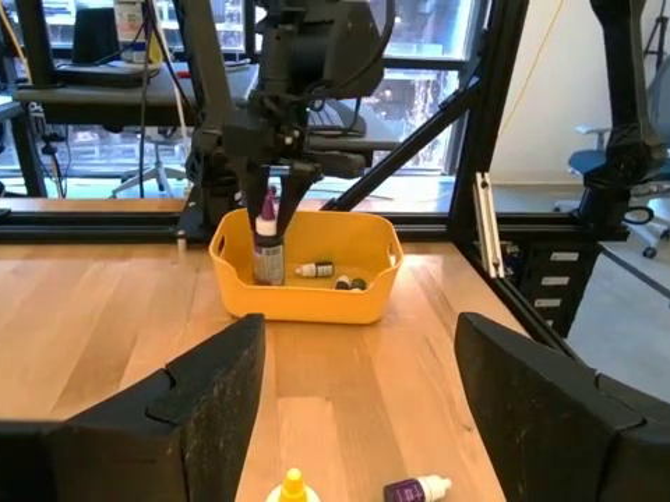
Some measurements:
[request] What depth does the camera see the purple bottle near [268, 243] at (cm)?
[reply] About 50 centimeters.
[request] What depth does the camera see point [392, 398] at (cm)?
[reply] About 41 centimeters.
[request] What depth does the camera see point [274, 211] at (cm)?
[reply] About 49 centimeters.
